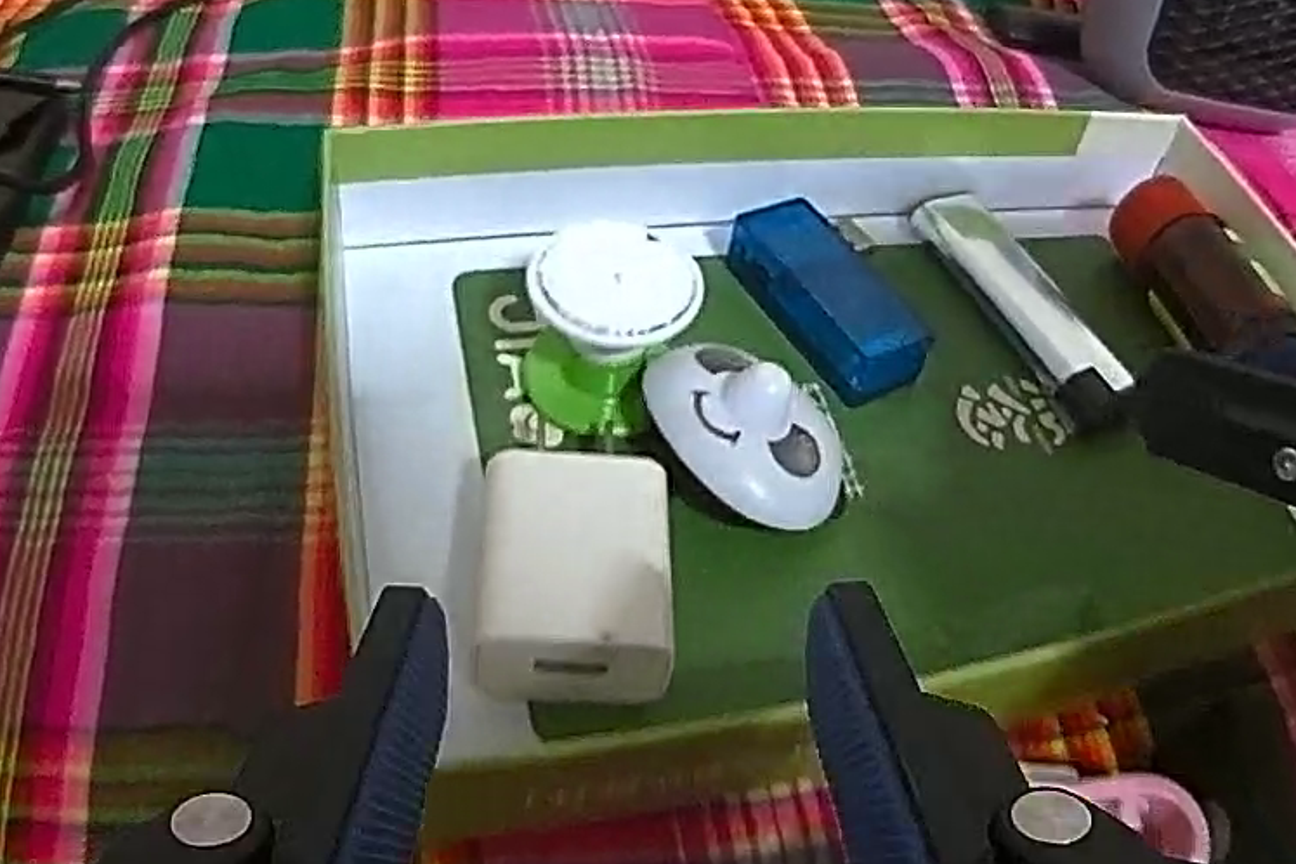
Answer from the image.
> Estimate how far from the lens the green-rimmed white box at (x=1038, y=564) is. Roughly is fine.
The camera sees the green-rimmed white box at (x=1038, y=564) at a depth of 21cm.
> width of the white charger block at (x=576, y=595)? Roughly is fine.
The physical width of the white charger block at (x=576, y=595) comes out to 3cm.
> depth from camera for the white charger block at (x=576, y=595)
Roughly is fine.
The distance from the camera to the white charger block at (x=576, y=595) is 17cm.
